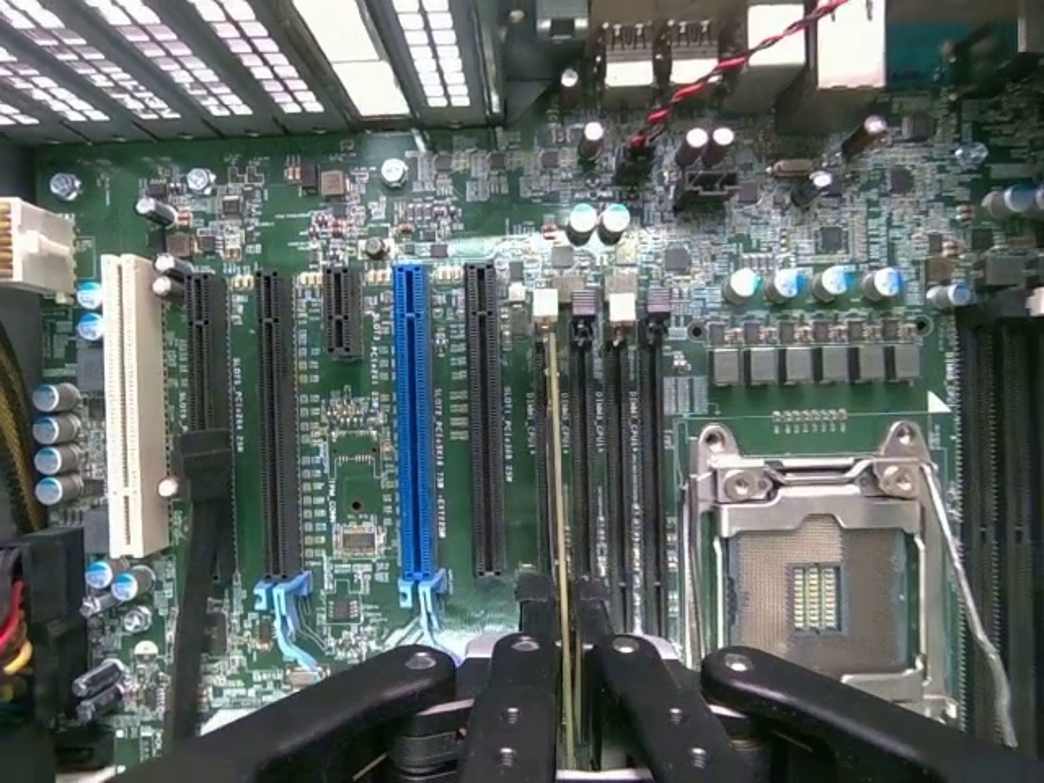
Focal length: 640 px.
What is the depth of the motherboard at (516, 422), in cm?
19.1
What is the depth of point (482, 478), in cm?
18.3
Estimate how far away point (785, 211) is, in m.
0.19
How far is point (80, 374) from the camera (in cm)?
19.1
